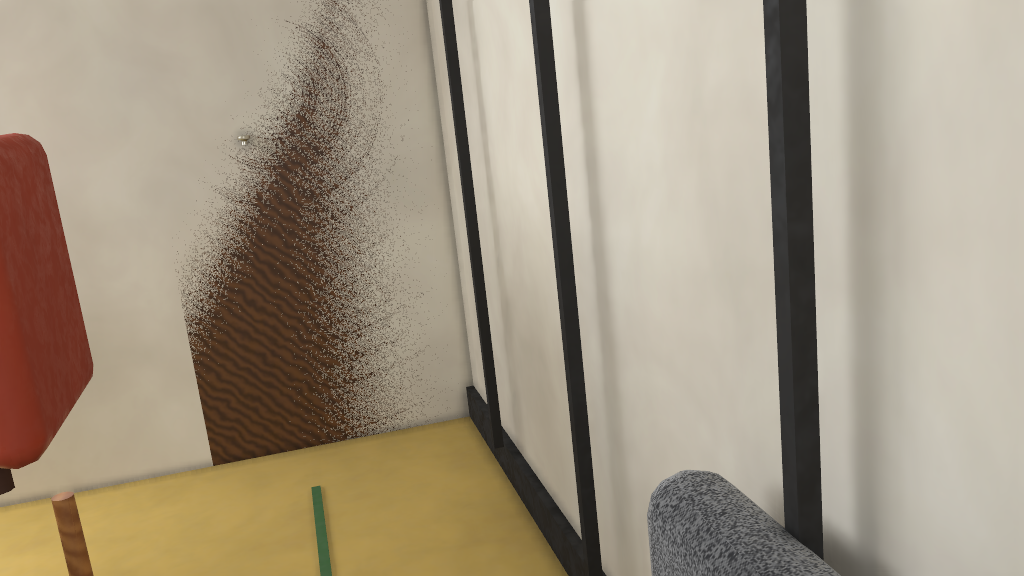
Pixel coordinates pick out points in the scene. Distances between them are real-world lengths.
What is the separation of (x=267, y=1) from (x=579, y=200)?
170.3 cm

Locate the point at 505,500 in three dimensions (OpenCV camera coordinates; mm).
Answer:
(-20, 648, 2805)

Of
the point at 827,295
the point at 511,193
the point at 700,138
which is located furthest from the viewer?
the point at 511,193

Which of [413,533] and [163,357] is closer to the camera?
[413,533]

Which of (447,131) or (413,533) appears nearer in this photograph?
(413,533)

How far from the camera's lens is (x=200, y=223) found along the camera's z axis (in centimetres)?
313.9

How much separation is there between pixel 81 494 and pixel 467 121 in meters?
1.869

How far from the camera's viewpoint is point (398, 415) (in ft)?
11.328

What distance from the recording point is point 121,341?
3.151 m

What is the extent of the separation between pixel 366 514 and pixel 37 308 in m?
1.230

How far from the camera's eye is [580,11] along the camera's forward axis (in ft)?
5.519

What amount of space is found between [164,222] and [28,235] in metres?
1.178

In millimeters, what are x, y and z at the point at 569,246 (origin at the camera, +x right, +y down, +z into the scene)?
(112, -81, 1794)

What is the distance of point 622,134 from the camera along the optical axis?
1.576 m

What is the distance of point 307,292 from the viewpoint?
3.276 metres

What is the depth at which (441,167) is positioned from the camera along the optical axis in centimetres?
330.6

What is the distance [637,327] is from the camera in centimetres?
165.6

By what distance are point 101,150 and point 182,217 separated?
0.328 metres

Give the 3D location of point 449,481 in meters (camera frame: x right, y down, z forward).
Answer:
(-0.202, 0.627, 2.979)

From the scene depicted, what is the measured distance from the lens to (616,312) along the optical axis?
175.5 cm

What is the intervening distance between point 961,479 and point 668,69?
726mm

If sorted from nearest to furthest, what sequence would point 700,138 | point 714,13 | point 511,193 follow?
point 714,13, point 700,138, point 511,193

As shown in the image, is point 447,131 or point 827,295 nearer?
point 827,295
